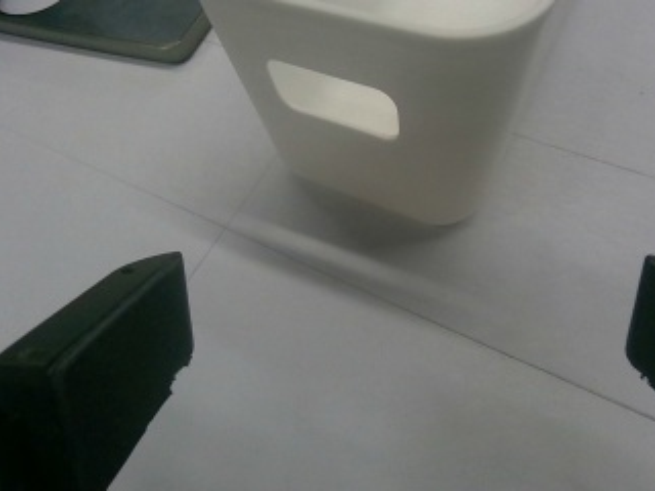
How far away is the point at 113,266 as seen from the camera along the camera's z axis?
0.19 m

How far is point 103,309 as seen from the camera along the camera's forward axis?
0.07 m

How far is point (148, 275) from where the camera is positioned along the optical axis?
8.0cm

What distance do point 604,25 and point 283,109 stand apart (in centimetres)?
18.1

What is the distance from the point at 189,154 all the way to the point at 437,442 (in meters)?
0.16

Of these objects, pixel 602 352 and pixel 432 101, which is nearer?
pixel 432 101

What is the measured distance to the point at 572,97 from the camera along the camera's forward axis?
196mm

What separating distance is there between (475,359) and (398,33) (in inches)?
4.33

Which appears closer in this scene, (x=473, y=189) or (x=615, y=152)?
(x=473, y=189)

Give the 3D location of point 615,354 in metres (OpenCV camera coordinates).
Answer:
(0.099, 0.038, 0.145)

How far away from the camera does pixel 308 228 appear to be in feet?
0.61

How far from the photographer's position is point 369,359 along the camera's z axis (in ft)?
0.52

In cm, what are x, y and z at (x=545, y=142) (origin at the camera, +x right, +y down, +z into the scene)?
(9.6, -4.5, 18.7)

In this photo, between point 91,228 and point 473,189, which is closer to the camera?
point 473,189

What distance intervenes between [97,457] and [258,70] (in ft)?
0.35

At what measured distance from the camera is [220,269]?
18.4 cm

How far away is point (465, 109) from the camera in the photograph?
10.6cm

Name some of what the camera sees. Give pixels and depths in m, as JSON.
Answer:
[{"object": "case", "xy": [86, 25], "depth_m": 0.266}, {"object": "white bin", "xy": [383, 62], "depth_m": 0.101}]
